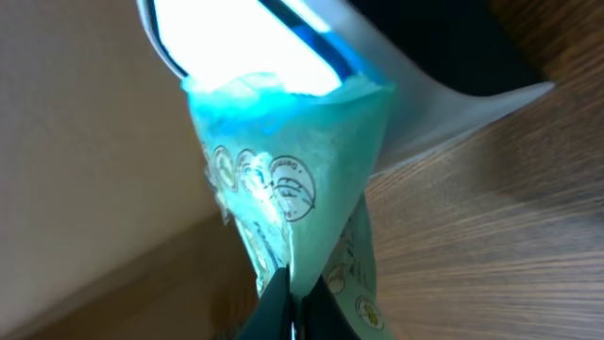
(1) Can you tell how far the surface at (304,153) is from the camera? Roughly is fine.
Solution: 7 centimeters
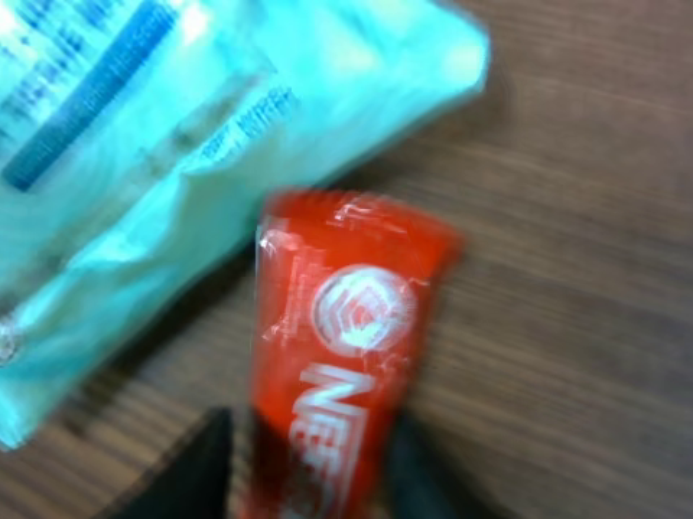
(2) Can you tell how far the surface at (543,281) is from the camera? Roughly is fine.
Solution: 9 centimeters
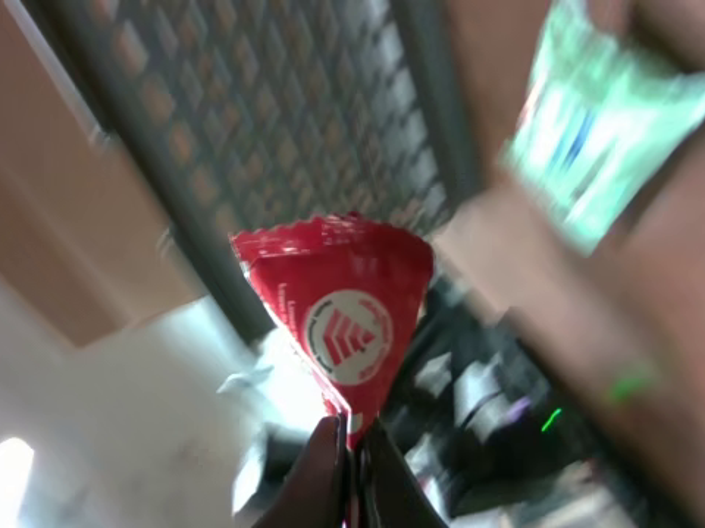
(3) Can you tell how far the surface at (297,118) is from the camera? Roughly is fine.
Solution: 38 centimeters
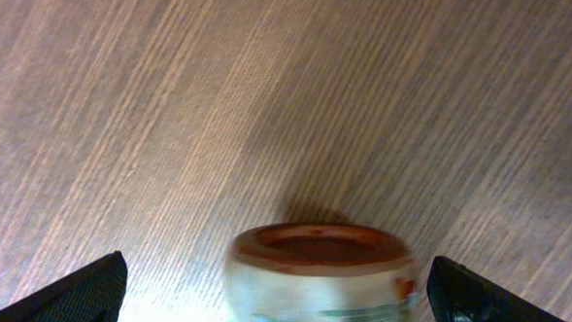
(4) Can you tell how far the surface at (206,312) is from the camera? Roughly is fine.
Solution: 16 centimeters
